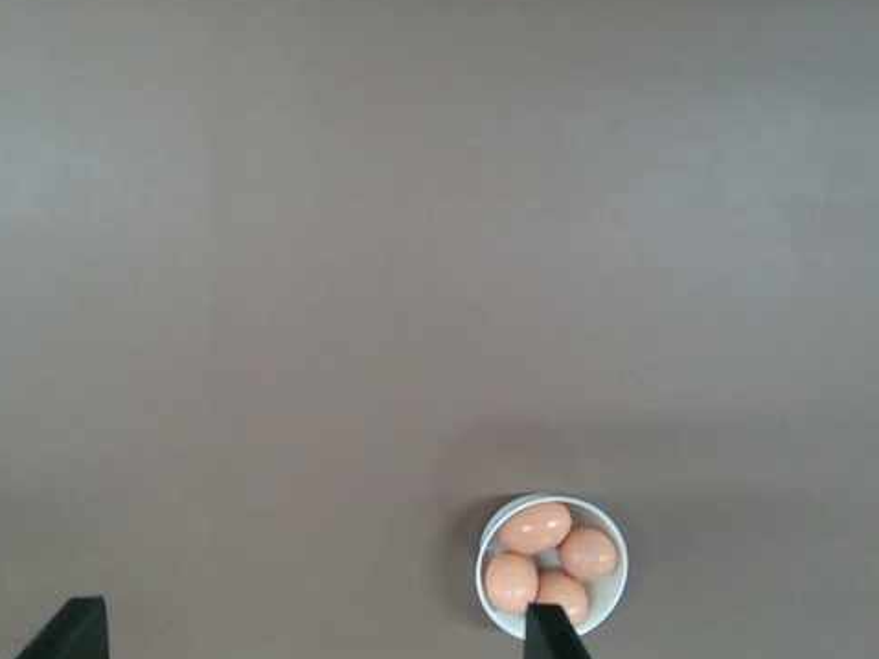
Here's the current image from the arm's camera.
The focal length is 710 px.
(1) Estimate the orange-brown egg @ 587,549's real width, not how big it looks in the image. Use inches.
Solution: approximately 1.7 inches
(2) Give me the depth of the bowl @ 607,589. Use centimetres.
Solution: approximately 56.6 centimetres
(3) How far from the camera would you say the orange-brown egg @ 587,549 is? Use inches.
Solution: approximately 21.8 inches
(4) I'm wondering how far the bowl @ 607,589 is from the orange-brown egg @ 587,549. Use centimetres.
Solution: approximately 4.3 centimetres
